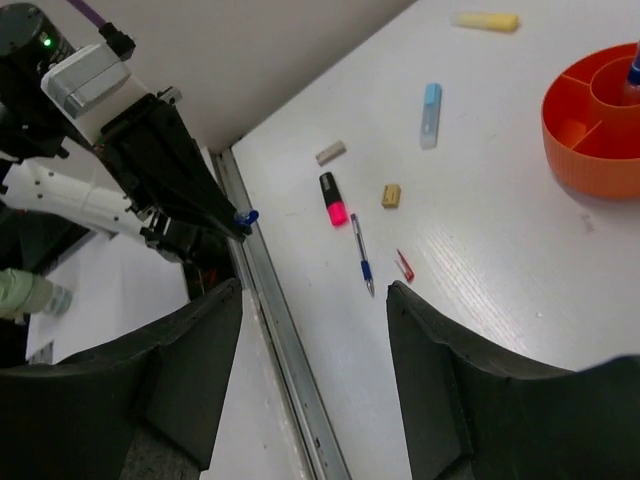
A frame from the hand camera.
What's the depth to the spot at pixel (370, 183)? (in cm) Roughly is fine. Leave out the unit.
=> 62
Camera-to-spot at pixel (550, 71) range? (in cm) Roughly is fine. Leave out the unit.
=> 55
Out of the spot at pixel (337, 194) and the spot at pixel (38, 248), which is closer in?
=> spot at pixel (337, 194)
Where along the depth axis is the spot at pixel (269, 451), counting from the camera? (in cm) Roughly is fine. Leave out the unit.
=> 51
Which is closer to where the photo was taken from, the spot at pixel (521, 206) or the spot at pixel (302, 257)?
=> spot at pixel (521, 206)
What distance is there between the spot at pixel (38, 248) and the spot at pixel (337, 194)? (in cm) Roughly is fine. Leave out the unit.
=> 91
